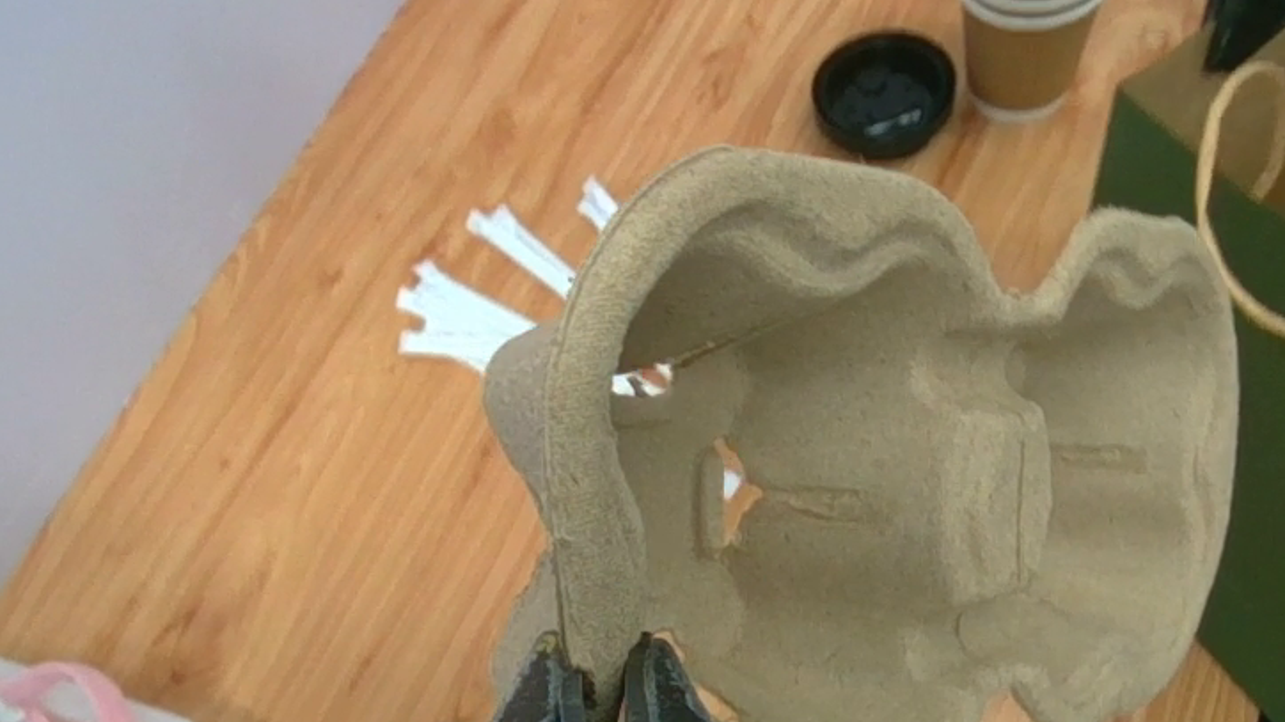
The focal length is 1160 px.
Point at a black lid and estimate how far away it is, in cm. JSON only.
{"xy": [884, 86], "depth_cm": 74.9}
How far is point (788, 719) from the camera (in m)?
0.188
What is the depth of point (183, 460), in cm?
75.1
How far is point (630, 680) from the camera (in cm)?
12.7
